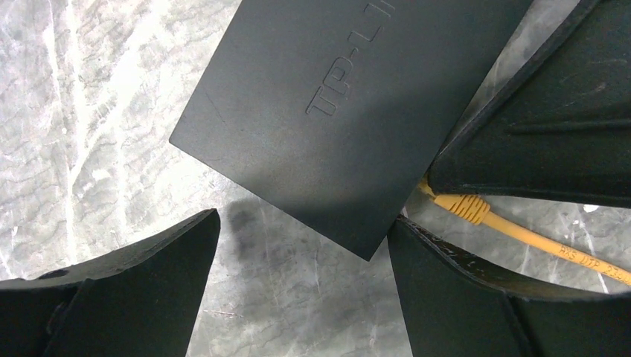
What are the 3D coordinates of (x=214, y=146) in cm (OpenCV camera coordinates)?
(-4.2, -1.4, 13.4)

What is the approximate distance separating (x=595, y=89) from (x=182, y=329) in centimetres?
15.0

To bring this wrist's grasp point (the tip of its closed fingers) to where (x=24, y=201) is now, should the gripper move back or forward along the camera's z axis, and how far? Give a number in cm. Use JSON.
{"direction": "forward", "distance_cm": 2.1}

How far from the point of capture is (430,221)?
6.13 inches

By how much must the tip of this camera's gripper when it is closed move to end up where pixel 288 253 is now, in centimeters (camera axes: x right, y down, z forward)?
(-0.7, 1.9, 1.3)

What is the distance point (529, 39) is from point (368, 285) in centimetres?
13.8

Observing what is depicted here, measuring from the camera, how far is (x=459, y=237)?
15.5 cm

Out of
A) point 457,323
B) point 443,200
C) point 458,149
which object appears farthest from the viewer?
point 443,200

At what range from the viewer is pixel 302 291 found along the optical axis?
0.164 m

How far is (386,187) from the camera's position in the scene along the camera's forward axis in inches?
5.11

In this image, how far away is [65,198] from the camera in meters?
0.169

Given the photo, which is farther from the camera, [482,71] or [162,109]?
[162,109]

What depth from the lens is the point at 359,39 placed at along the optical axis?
12.6cm

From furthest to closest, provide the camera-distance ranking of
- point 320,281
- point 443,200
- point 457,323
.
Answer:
point 320,281 > point 443,200 > point 457,323

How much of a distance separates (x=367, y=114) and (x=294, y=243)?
74mm

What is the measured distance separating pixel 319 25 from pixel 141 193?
0.121 m

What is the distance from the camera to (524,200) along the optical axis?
0.151 meters

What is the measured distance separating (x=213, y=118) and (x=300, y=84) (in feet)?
0.128

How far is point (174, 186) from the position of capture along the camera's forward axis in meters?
0.164

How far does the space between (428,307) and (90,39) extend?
194 mm

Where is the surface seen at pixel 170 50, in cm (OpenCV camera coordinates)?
(-7.1, -6.4, 15.7)

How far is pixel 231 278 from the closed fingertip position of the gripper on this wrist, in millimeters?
52

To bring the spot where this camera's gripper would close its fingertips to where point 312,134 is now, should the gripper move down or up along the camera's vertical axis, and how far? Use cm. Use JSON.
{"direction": "up", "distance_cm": 3.6}

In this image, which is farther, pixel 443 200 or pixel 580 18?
pixel 443 200

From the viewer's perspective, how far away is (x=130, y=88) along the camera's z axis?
161 millimetres

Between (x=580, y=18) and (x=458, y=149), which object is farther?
(x=458, y=149)

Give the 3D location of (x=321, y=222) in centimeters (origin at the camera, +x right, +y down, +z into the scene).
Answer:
(0.3, 1.7, 13.3)
